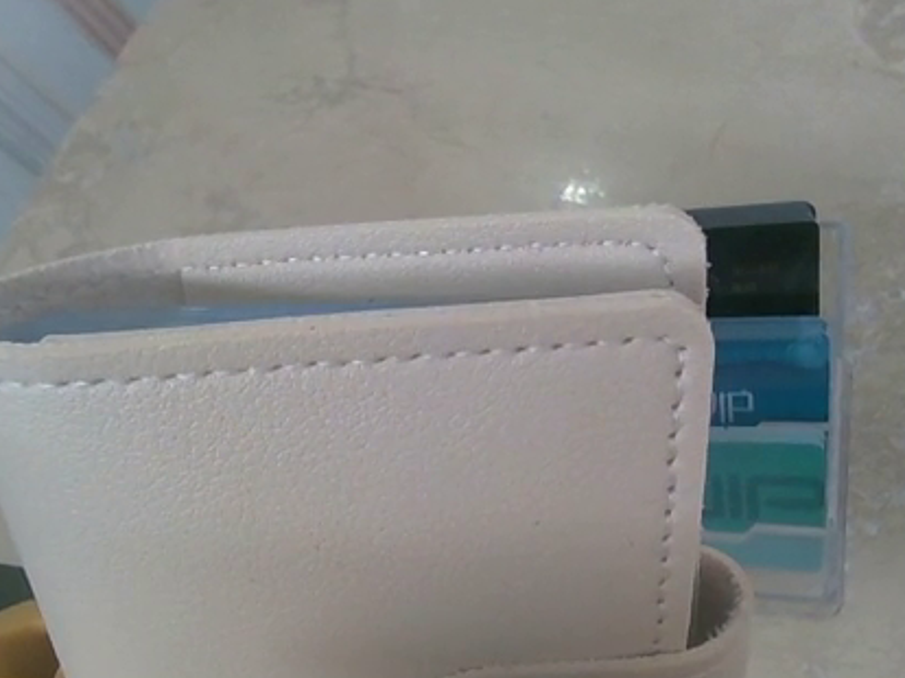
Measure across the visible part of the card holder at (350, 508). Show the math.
Physical span: about 7.0 cm
Edge pixels: (30, 583), (700, 495)
Span in the image = sqrt((700 - 30)^2 + (583 - 495)^2) = 676 px
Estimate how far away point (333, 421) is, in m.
0.075
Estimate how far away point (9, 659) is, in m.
0.125
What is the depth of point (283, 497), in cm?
7.9
